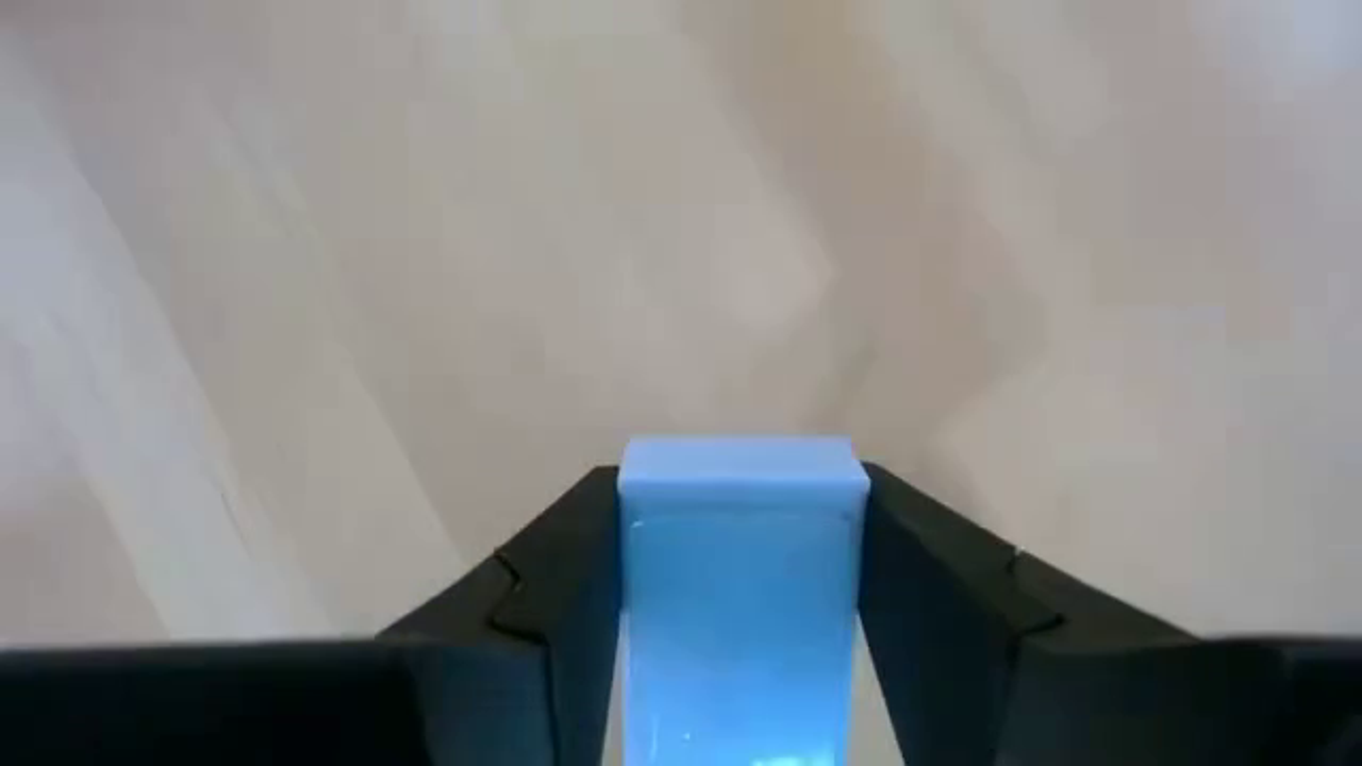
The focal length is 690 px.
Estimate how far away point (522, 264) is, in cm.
20.4
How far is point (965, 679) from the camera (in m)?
0.069
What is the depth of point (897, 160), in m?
0.197
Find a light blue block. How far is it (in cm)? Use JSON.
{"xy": [743, 558], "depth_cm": 9.1}
